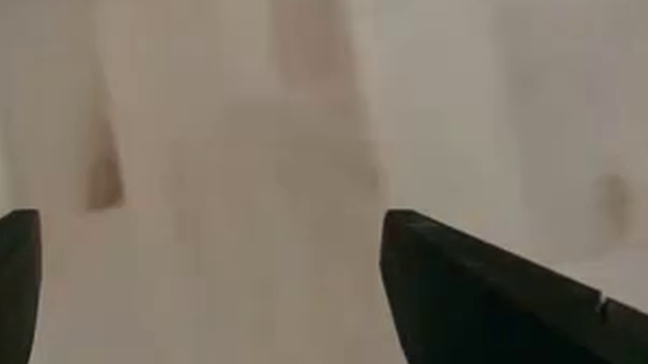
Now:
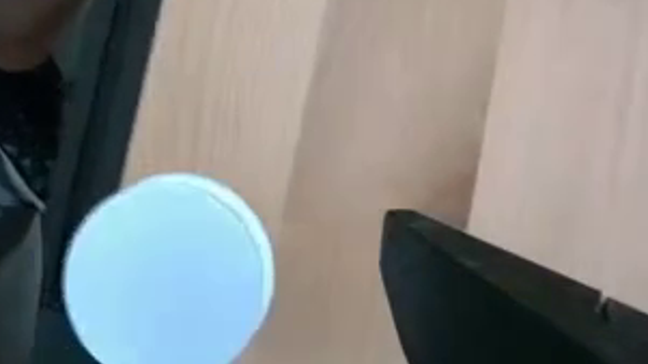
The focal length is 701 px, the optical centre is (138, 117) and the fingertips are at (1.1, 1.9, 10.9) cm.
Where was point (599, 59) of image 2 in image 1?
[158, 40]
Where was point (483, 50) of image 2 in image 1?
[90, 64]
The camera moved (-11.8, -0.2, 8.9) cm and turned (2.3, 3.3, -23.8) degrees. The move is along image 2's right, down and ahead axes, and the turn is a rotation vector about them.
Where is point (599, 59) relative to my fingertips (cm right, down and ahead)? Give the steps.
Same point in image 1: (158, 40)
Lens distortion: small
Without the rotation = (158, 40) rotated by (-2.3, -3.3, 23.8) degrees = (142, 74)
Parallax in x = 142 − 599 = -457 px
Pixels from centre = 142 − 138 = 4 px
Depth = (focal length × move right − pixels from centre × move ahead) ÷ parallax = (701 × (-11.8) − 4 × 8.9) ÷ (-457) = (-8271.8 − 35.6) ÷ (-457) = -8307.4 ÷ (-457) = 18.2 cm
Right of the camera = (x − centre x) × depth ÷ focal length = (599 − 138) × 18.2 ÷ 701 = 12.0 cm
Down from the camera = (y − centre y) × depth ÷ focal length = (59 − 117) × 18.2 ÷ 701 = -1.5 cm
From the fingertips = (right, down, depth) − fingertips = (12.0, -1.5, 18.2) − (1.1, 1.9, 10.9) = (10.9, -3.4, 7.3) cm
Between the fingers? no
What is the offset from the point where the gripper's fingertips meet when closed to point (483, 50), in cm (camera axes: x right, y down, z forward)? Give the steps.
Same point in image 1: (90, 64)
Lens distortion: small
Without the rotation = (90, 64) rotated by (-2.3, -3.3, 23.8) degrees = (70, 68)
Parallax in x = 70 − 483 = -413 px
Pixels from centre = 70 − 138 = -68 px
Depth = (focal length × move right − pixels from centre × move ahead) ÷ parallax = (701 × (-11.8) − (-68) × 8.9) ÷ (-413) = (-8271.8 − (-605.2)) ÷ (-413) = -7666.6 ÷ (-413) = 18.6 cm
Right of the camera = (x − centre x) × depth ÷ focal length = (483 − 138) × 18.6 ÷ 701 = 9.2 cm
Down from the camera = (y − centre y) × depth ÷ focal length = (50 − 117) × 18.6 ÷ 701 = -1.8 cm
From the fingertips = (right, down, depth) − fingertips = (9.2, -1.8, 18.6) − (1.1, 1.9, 10.9) = (8.1, -3.7, 7.7) cm
Between the fingers? no
